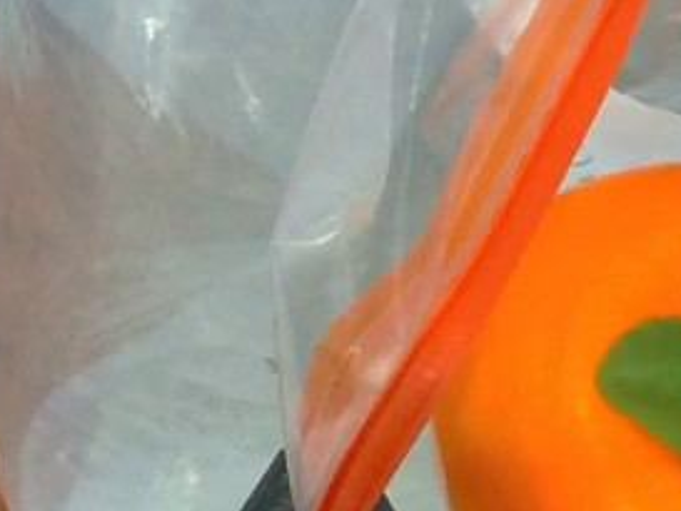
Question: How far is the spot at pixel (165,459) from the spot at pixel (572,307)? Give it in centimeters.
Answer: I get 23.8 cm.

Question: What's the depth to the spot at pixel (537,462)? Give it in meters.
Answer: 0.131 m from the camera.

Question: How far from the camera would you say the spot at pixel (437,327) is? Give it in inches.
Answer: Approximately 4.0 in.

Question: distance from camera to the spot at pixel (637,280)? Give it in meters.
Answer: Depth: 0.139 m.

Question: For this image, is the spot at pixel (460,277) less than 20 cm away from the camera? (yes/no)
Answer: Yes.

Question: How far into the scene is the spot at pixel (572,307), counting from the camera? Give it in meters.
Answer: 0.137 m from the camera.

